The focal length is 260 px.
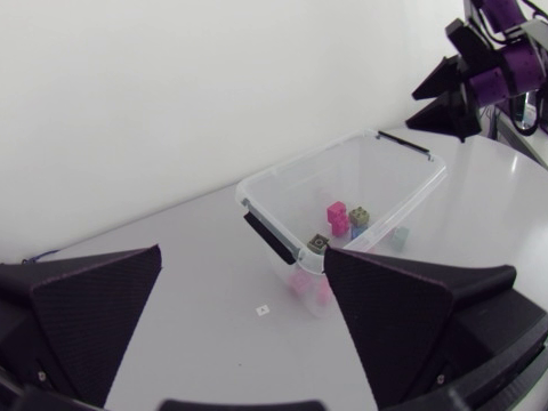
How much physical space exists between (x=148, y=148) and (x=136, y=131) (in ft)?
0.172

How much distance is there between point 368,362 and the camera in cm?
7.2

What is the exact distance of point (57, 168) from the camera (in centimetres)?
44.8

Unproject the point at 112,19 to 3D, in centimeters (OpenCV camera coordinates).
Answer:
(-32.1, -38.0, 35.0)

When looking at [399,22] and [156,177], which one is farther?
[399,22]

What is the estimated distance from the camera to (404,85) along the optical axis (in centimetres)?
81.7

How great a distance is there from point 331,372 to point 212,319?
203 millimetres

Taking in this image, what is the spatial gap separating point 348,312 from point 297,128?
26.25 inches

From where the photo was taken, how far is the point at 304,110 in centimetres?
68.3

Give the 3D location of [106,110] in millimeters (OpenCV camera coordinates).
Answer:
(-360, -205, 449)

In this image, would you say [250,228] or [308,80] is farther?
[308,80]

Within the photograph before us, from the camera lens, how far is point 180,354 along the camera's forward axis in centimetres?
33.1

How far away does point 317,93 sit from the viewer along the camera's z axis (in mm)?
673

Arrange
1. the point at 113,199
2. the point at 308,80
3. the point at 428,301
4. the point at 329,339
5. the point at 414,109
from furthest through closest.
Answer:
the point at 414,109
the point at 308,80
the point at 113,199
the point at 329,339
the point at 428,301

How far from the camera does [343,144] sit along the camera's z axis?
440mm

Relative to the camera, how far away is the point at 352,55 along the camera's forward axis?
2.156 feet

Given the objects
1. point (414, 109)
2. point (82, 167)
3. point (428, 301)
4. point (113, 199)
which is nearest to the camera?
point (428, 301)

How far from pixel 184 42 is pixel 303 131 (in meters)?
0.404

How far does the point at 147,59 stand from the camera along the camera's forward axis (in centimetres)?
43.8

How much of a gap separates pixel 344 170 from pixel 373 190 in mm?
78

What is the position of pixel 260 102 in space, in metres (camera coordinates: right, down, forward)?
(-0.029, -0.259, 0.614)

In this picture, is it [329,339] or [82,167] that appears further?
[82,167]

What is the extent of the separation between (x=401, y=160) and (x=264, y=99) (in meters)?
0.374
